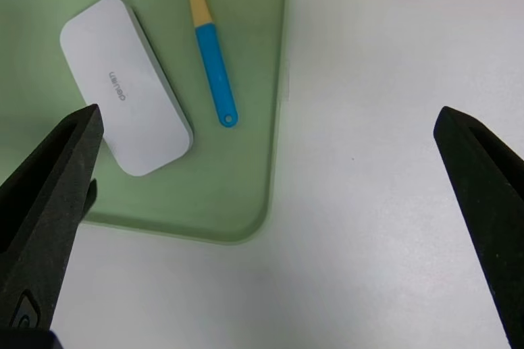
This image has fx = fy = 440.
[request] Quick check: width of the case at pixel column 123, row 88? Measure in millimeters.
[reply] Somewhere near 60 mm.
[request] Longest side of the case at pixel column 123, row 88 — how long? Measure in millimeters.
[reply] Around 131 mm, longest side.
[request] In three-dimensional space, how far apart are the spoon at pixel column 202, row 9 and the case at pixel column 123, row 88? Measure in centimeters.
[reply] Close to 8 cm.
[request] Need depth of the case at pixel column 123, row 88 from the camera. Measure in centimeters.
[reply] I'd estimate 32 cm.
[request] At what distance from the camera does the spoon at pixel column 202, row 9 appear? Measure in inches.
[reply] The spoon at pixel column 202, row 9 sits about 13 in away.
